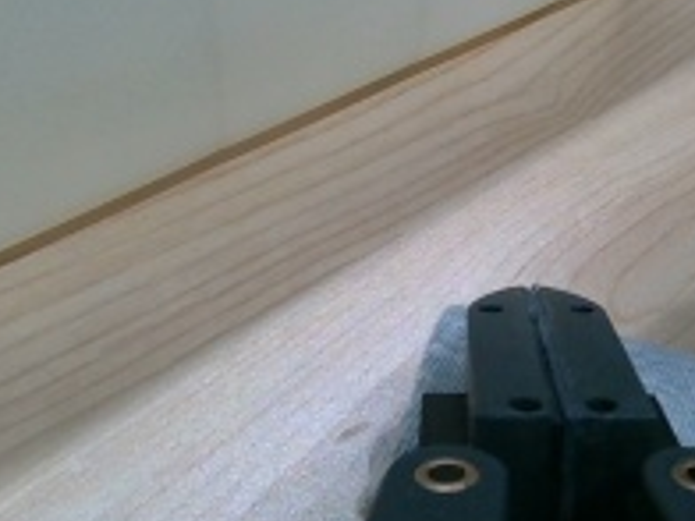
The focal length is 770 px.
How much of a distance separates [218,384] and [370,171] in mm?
64

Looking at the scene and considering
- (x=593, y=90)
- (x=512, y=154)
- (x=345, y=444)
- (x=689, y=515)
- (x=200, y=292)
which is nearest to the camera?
(x=689, y=515)

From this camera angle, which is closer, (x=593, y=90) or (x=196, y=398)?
(x=196, y=398)

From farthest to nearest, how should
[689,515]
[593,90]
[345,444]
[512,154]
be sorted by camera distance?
[593,90]
[512,154]
[345,444]
[689,515]

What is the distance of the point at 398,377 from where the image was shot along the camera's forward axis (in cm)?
13.7

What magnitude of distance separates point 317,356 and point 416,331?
0.02m

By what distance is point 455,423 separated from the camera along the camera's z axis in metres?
0.08

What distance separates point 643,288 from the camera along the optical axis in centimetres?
15.3

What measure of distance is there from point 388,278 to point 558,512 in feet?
0.28

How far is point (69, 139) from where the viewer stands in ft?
0.47

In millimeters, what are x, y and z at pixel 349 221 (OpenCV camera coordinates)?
(1, -8, 165)

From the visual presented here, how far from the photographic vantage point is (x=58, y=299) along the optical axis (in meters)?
0.15

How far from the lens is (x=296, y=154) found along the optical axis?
0.18 metres

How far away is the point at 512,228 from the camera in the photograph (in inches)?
6.49

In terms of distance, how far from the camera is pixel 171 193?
0.554 feet

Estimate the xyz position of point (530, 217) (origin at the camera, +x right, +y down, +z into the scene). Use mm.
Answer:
(41, -9, 167)

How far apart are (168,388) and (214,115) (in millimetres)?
58

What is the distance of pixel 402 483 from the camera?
0.07m

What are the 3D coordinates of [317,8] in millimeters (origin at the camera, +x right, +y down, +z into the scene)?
(-5, -51, 163)

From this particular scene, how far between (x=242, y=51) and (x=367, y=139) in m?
0.04

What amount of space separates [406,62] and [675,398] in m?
0.12

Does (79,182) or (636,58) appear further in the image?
(636,58)
